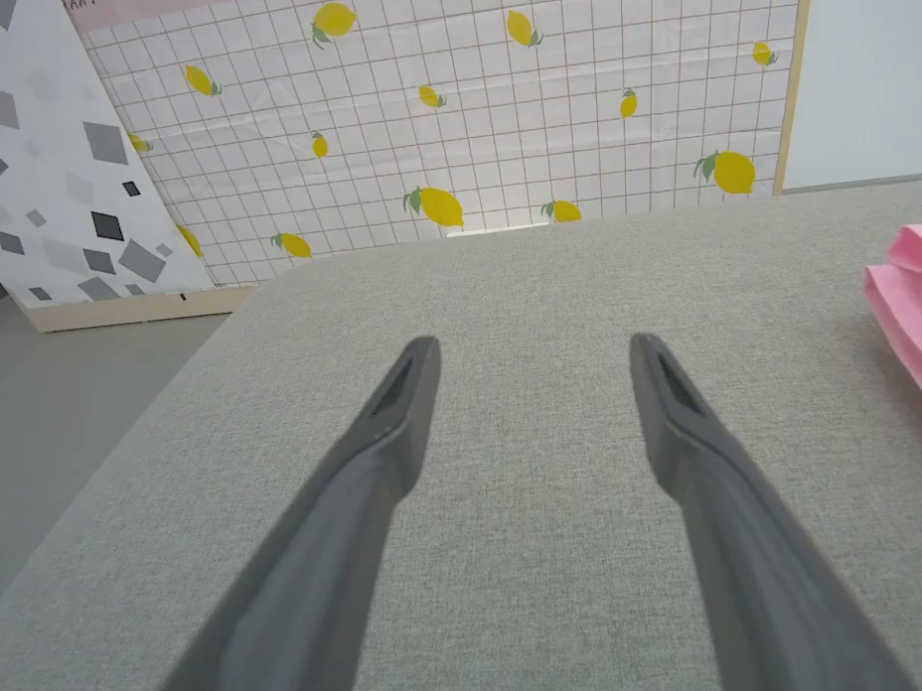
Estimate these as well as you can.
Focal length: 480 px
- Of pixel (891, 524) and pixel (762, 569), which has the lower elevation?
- pixel (891, 524)
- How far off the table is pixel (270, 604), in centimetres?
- around 16.2 cm
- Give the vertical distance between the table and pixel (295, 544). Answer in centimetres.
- around 16.1 cm
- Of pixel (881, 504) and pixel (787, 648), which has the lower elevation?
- pixel (881, 504)
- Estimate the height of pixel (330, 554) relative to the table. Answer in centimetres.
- around 15.8 cm
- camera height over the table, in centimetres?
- around 21.5 cm
